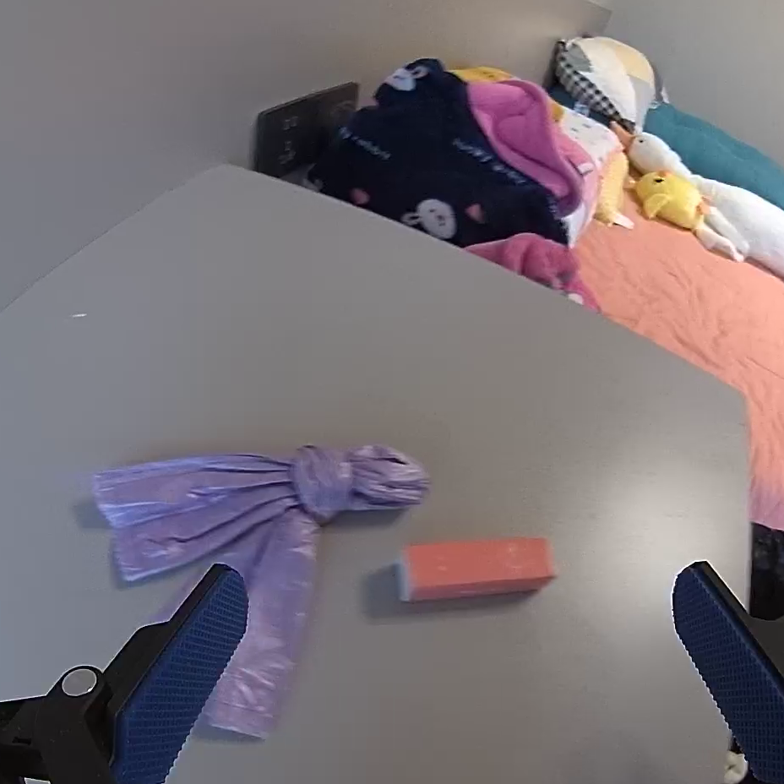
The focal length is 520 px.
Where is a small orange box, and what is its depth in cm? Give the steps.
Position in the image: (478, 570)
Edges: (474, 541), (479, 597)
Apparent size = √((479 − 474)² + (597 − 541)²) = 56 px
True size ≈ 2.4 cm
Distance from the camera = focal length × true size ÷ apparent size = 520 × 2.4 ÷ 56 = 22.3 cm
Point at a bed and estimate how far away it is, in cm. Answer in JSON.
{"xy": [782, 372], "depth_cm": 99.2}
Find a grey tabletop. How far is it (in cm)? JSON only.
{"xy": [377, 372], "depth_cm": 28.7}
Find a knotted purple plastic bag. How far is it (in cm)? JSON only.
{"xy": [258, 515], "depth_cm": 20.1}
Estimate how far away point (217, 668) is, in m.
0.088
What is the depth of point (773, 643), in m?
0.075
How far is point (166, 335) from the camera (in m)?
0.261
